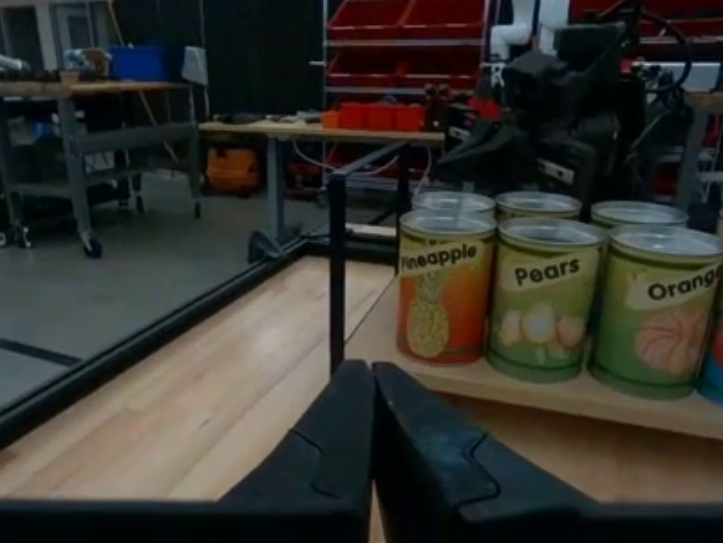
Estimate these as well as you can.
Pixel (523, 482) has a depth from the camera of 64mm.
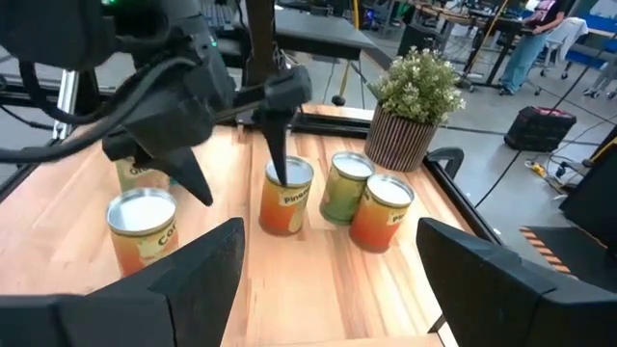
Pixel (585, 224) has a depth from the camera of 2074mm.
